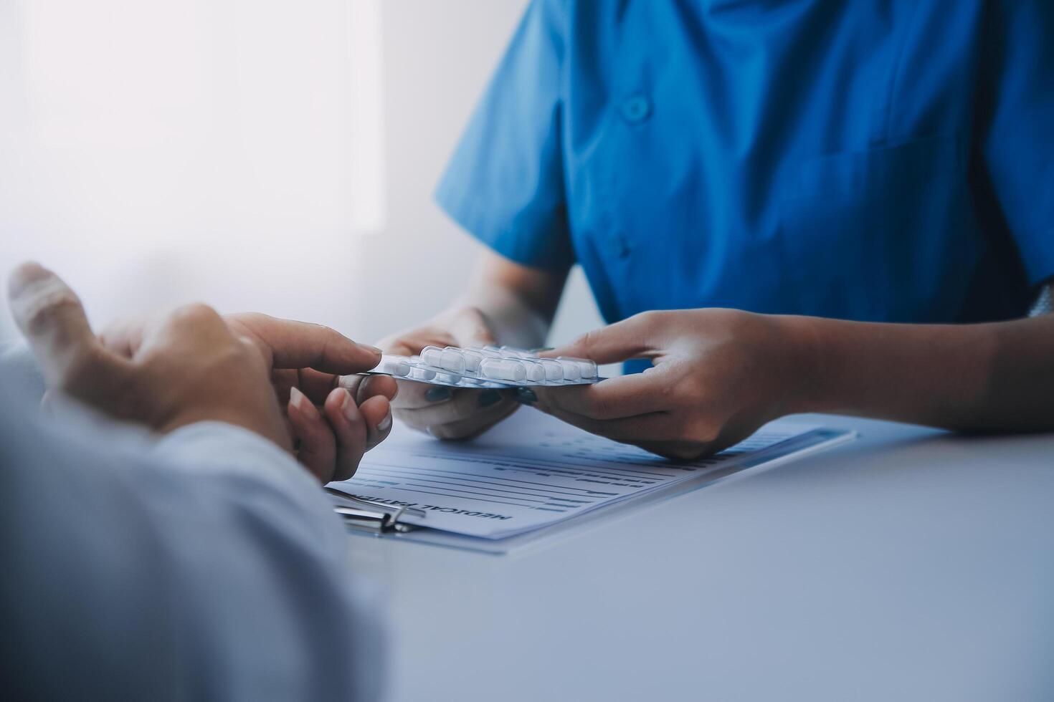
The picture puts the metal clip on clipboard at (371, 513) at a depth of 57.9 centimetres.
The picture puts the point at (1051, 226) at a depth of 85.6 centimetres.
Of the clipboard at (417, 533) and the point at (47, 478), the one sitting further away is the clipboard at (417, 533).
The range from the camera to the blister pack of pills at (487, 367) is 64.2 centimetres.
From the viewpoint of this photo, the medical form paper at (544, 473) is 68.3 centimetres away.
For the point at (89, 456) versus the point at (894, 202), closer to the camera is the point at (89, 456).
